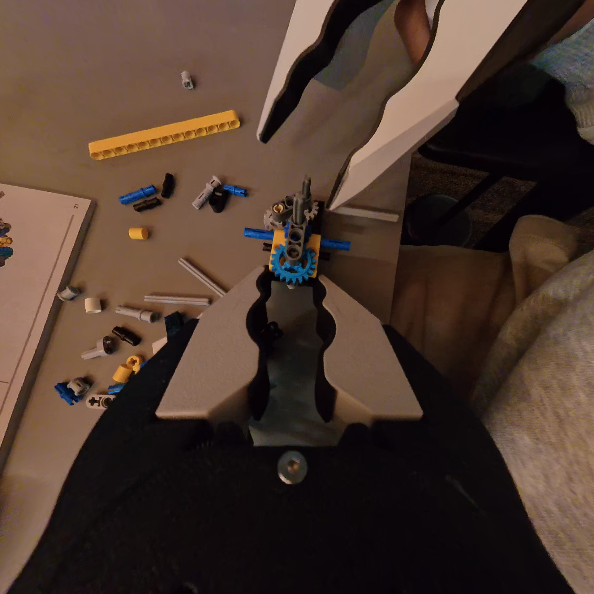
depth to the long yellow beam at (x=164, y=135) = 16.8 cm
depth to the desk at (x=64, y=80) = 18.4 cm
depth to the gear model at (x=294, y=244) = 11.2 cm
